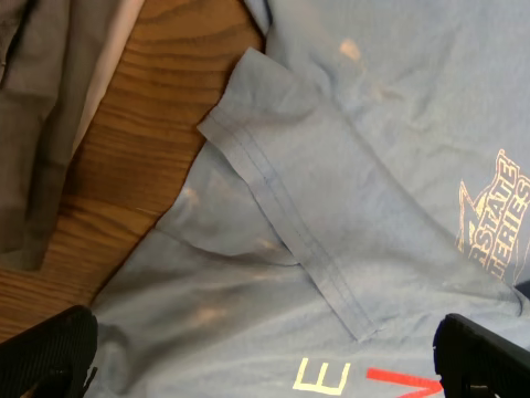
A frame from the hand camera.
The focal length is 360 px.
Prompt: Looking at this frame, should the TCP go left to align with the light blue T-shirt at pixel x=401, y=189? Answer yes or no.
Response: no

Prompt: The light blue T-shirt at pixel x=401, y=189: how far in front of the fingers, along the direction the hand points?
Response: 128 mm

